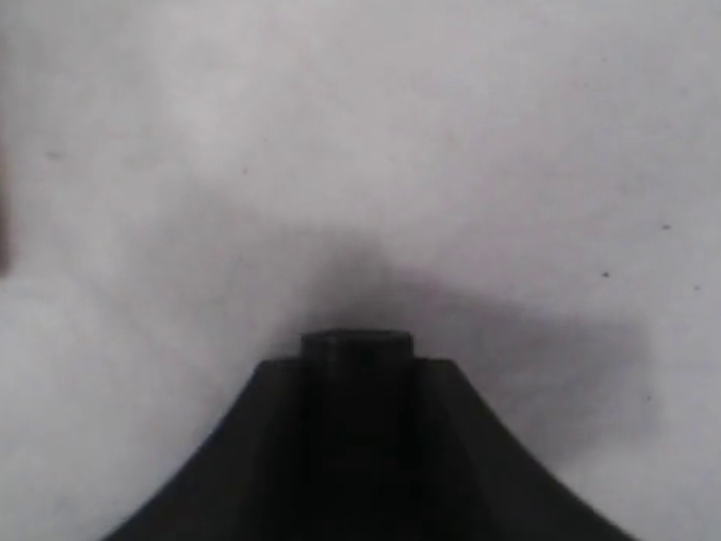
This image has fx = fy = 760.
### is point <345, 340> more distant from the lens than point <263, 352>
No.

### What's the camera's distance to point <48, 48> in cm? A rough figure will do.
12 centimeters.

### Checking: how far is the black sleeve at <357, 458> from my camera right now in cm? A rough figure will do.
10 centimeters.

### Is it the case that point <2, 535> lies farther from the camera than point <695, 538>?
No.

